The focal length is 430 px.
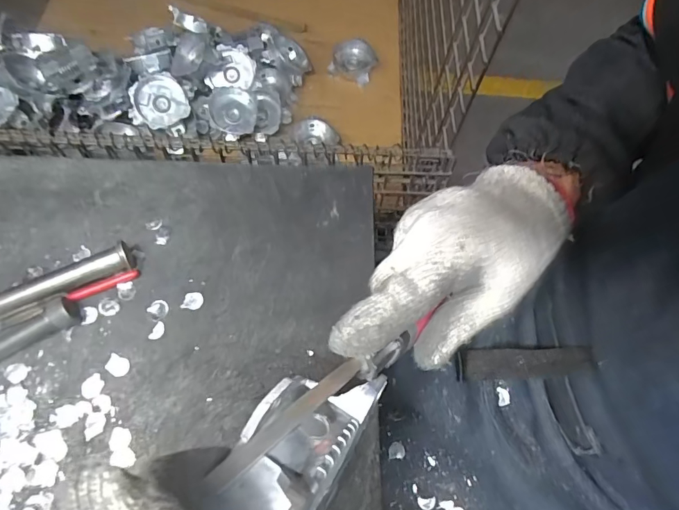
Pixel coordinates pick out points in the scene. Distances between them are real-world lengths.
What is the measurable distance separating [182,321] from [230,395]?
0.074 meters

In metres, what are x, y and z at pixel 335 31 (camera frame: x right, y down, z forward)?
(-0.012, -0.707, 1.347)

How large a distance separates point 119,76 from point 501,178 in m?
1.133

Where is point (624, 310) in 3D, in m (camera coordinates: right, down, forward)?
(0.180, 0.035, 0.269)

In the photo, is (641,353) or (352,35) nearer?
(641,353)

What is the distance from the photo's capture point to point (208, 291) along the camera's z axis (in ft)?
1.192

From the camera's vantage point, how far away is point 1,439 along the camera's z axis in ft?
1.032

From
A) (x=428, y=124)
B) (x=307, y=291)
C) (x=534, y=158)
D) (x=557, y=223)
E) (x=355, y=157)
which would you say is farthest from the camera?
(x=428, y=124)

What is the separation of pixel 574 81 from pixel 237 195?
308 mm

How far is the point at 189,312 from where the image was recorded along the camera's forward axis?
1.170 ft

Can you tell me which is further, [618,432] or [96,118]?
[96,118]

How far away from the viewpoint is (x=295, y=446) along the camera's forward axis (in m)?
0.194

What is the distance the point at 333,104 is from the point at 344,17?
29.9 centimetres

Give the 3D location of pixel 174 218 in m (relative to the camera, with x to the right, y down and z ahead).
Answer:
(-0.152, -0.034, 0.393)

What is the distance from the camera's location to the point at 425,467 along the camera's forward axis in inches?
14.91

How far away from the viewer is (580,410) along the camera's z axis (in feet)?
1.057

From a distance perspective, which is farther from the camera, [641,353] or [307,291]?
[307,291]

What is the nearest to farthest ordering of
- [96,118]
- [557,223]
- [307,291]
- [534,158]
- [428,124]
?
[557,223] → [534,158] → [307,291] → [428,124] → [96,118]

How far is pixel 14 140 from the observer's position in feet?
2.531

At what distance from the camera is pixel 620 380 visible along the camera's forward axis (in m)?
0.276

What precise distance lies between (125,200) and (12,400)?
18.4 centimetres

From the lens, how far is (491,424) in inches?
13.47

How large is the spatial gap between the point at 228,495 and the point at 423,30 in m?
1.051
